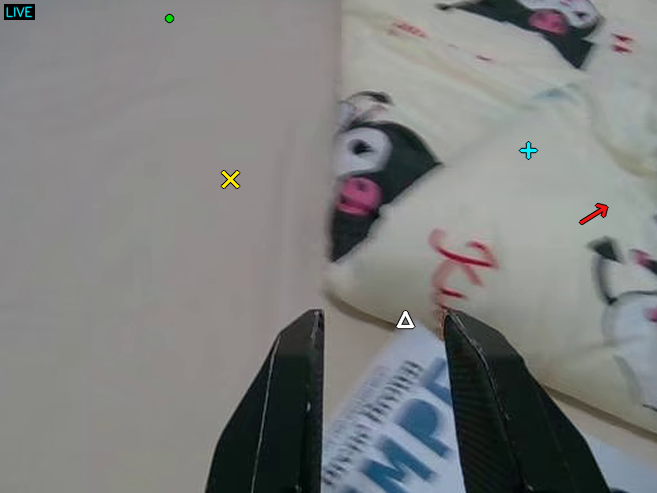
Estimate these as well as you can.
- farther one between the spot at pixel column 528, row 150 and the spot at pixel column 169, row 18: the spot at pixel column 169, row 18
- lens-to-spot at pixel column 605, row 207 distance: 40cm
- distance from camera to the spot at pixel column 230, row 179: 57cm
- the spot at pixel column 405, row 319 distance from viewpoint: 42cm
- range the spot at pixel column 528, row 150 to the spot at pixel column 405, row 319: 18cm
